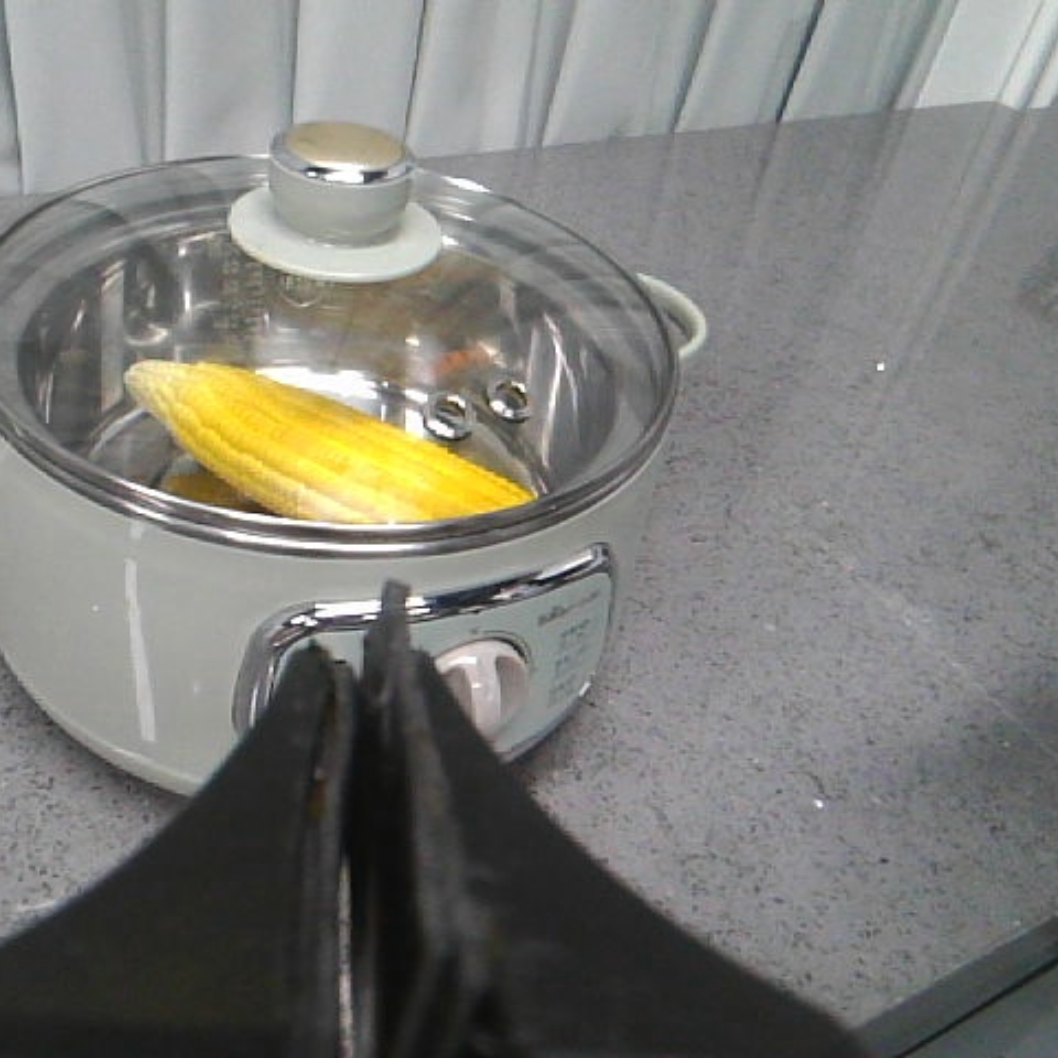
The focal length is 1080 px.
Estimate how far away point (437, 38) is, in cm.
78.1
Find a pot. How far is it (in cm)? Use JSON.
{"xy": [373, 281], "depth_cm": 32.9}
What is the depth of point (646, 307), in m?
0.380
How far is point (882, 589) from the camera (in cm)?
48.7
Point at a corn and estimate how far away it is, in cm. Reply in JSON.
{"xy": [289, 446], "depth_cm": 38.2}
